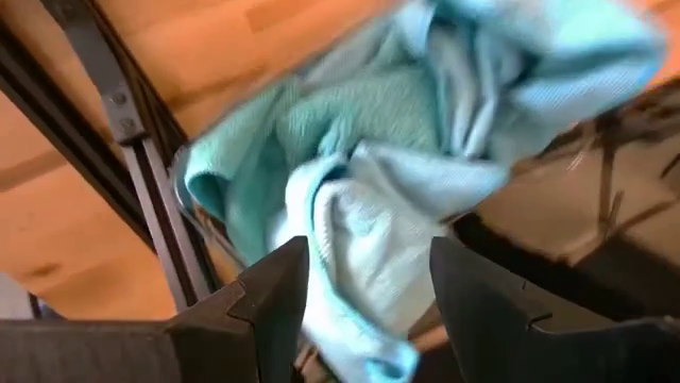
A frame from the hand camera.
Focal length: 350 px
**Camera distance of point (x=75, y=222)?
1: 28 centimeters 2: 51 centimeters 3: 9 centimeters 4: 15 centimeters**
1

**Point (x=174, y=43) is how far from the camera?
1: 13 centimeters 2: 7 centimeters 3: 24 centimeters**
3

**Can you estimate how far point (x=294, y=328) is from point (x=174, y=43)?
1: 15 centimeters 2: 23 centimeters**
2

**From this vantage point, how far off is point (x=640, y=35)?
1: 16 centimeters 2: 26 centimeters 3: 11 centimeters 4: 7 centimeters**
1

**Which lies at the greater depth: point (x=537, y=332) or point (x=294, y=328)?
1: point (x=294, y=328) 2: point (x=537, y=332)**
1

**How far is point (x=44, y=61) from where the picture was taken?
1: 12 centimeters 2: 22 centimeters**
2

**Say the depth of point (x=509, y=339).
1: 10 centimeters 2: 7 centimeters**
2

